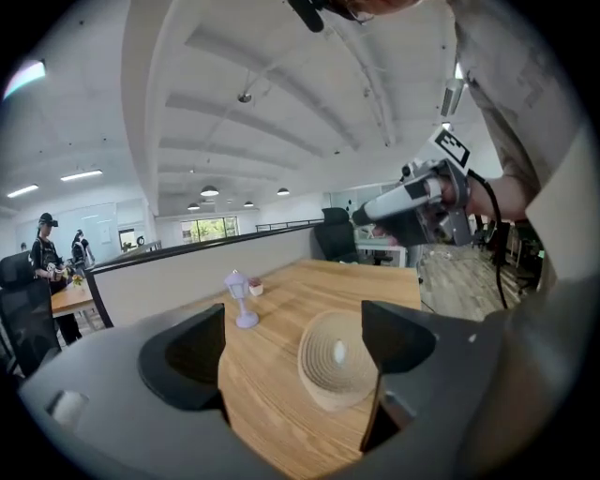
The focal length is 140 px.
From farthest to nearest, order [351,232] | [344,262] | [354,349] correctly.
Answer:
[351,232]
[344,262]
[354,349]

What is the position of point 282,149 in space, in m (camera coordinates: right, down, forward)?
(-0.559, -3.299, 4.723)

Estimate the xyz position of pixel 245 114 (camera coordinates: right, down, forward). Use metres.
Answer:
(-1.303, -3.074, 2.729)

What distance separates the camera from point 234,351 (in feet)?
0.995

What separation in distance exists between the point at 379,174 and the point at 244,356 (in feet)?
19.894

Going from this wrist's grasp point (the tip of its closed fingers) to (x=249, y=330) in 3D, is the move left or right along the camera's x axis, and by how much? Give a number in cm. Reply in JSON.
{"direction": "left", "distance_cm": 15.9}

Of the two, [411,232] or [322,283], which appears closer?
[411,232]

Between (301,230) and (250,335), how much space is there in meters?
0.914

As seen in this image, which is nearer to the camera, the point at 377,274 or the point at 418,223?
the point at 418,223

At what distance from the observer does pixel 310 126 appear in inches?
139.47

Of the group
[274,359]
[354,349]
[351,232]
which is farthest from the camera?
[351,232]

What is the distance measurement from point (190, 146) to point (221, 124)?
1.220m

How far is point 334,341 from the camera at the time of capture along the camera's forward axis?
0.257 metres

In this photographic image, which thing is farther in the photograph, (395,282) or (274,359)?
(395,282)

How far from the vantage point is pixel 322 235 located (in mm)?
1277

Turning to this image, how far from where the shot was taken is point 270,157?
5191 mm

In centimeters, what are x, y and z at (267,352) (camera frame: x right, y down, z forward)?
(-7.7, 29.3, 30.0)

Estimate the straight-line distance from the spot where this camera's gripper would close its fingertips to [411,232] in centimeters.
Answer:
18.2

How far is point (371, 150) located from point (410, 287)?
5867 millimetres

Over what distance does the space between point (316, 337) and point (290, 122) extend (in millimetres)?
4614

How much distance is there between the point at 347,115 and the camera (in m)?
2.978

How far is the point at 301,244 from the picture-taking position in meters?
1.183

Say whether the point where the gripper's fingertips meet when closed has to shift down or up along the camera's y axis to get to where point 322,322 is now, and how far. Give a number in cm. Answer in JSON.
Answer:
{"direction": "down", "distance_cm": 14.4}

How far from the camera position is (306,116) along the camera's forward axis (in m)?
3.096

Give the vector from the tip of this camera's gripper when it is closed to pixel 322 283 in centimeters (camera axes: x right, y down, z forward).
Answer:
(11.2, 17.0, 56.7)

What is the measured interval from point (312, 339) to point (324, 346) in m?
0.028

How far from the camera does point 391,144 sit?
12.895 ft
